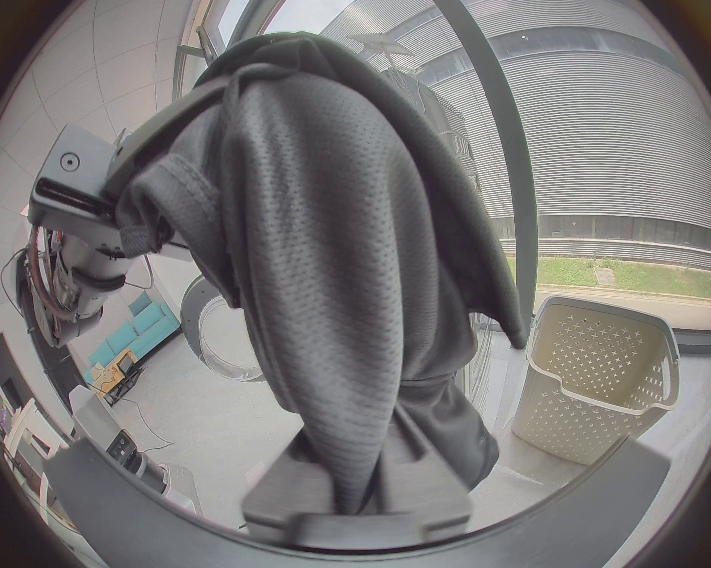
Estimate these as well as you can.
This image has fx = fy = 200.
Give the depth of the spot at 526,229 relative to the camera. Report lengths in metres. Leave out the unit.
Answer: 0.379
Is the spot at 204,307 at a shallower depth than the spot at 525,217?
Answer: no
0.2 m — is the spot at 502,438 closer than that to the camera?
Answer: no
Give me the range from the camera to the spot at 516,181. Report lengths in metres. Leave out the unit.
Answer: 0.347
